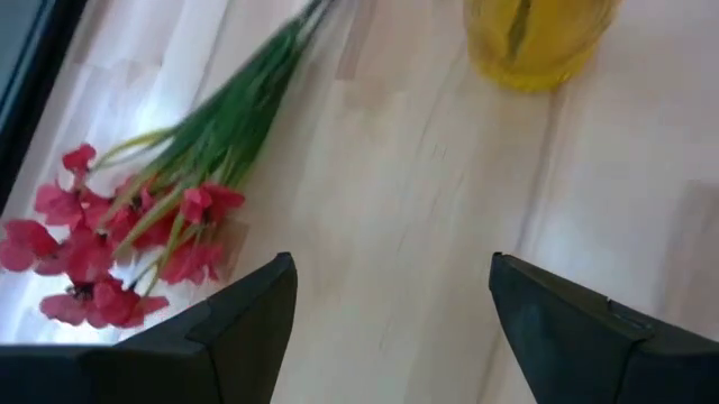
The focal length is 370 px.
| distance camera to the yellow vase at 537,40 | 15 cm |
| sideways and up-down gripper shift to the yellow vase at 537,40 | right: 6 cm and up: 7 cm |
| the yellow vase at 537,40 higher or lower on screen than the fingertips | higher |
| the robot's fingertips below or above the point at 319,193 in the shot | below |
